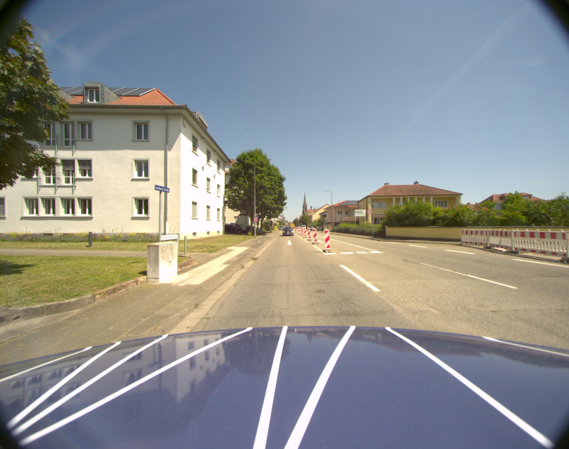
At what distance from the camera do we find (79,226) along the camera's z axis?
51.4 feet

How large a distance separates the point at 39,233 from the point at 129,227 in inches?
277

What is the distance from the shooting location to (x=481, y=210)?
48.7 feet

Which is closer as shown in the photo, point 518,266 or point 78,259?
point 518,266

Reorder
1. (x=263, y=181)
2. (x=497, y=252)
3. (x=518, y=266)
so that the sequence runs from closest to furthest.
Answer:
1. (x=518, y=266)
2. (x=497, y=252)
3. (x=263, y=181)

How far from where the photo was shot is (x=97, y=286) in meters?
4.55

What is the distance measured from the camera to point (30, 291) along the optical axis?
162 inches

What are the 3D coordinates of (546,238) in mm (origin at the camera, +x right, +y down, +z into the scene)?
(10249, 467, 7837)

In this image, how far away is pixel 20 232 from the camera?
15.6 metres

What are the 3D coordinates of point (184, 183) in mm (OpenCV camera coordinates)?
(-8277, -3517, 16269)

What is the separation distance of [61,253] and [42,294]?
28.2 feet

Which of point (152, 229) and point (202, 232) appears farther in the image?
point (202, 232)

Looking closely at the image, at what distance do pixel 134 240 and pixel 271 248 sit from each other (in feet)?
31.5

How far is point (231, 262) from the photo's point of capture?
350 inches

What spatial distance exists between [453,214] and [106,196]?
88.0 feet

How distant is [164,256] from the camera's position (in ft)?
17.2

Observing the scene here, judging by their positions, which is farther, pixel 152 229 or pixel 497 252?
pixel 152 229

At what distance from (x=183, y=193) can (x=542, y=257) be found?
68.9ft

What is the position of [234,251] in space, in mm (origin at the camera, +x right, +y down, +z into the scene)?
(-3064, 1517, 12057)

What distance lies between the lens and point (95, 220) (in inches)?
616

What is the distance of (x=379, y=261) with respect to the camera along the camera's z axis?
8476mm

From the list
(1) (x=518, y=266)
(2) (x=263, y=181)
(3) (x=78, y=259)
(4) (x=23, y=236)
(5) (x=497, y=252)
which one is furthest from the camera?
(2) (x=263, y=181)

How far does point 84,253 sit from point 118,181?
778cm
